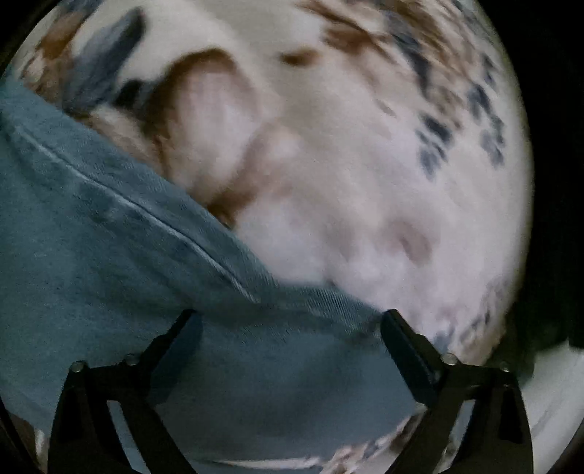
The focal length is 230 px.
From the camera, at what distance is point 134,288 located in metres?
0.08

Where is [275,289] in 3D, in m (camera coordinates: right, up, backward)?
(-0.006, -0.019, -0.098)

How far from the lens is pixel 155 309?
0.09m

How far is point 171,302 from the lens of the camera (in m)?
0.09

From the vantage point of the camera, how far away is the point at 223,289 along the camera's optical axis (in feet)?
0.30

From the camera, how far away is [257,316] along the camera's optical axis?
3.91 inches

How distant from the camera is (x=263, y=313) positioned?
100 millimetres

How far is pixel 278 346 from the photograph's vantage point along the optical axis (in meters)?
0.10

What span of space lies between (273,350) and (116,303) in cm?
8.1

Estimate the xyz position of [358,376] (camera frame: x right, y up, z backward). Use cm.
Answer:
(4.3, -8.2, -11.9)

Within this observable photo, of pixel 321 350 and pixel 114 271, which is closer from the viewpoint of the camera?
pixel 114 271

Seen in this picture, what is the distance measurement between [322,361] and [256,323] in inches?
1.78

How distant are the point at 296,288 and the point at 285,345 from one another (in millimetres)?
32

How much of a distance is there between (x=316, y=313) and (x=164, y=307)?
0.237 ft

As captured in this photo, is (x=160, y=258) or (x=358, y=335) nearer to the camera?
(x=160, y=258)

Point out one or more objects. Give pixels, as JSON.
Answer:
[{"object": "pants", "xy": [110, 237]}, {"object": "blanket", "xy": [365, 164]}]

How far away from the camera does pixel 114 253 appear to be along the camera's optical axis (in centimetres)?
7.6
